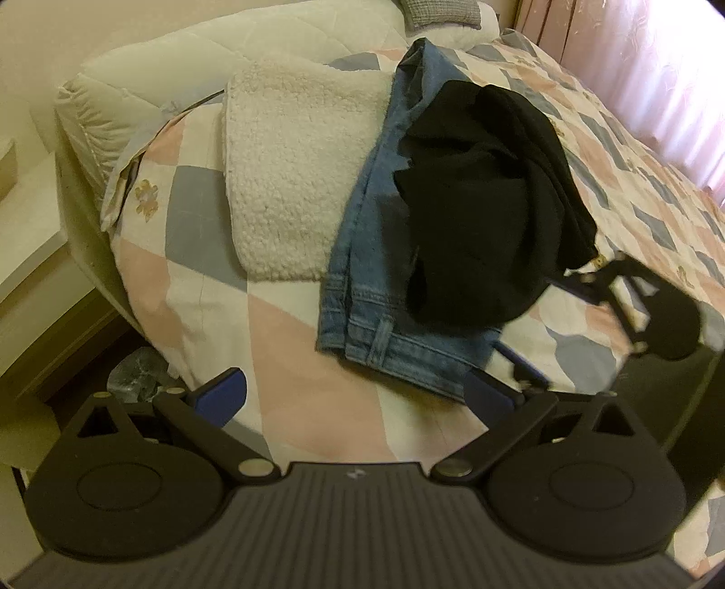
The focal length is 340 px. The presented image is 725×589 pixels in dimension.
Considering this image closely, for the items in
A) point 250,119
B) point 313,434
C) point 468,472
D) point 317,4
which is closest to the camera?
point 468,472

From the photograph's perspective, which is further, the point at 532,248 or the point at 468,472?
the point at 532,248

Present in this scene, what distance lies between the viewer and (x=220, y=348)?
1.060ft

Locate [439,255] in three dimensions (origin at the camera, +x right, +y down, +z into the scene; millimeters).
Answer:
(70, -31, 290)

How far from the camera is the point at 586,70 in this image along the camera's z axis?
3.888 ft

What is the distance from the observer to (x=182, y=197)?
0.382m

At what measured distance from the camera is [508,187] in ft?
1.121

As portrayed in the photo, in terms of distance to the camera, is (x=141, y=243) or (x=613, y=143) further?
(x=613, y=143)

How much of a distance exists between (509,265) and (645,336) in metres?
0.164

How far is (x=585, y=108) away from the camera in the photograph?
704 millimetres

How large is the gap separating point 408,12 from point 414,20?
0.110 ft

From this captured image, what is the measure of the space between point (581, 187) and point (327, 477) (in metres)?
0.687

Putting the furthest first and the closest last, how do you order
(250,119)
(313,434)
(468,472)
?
(250,119), (313,434), (468,472)

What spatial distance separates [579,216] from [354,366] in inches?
13.45

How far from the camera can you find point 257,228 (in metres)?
0.326

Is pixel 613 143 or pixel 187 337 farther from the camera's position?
pixel 613 143

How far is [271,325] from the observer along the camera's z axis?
325 millimetres

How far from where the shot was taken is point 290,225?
13.15 inches

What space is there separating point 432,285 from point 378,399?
13.0 cm

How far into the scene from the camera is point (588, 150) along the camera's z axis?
0.623 m

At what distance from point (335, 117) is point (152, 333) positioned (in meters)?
0.383

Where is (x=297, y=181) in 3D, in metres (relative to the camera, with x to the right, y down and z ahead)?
(-0.067, -0.119, 0.348)

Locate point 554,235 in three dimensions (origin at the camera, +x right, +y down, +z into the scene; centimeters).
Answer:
(22.6, -6.4, 34.0)
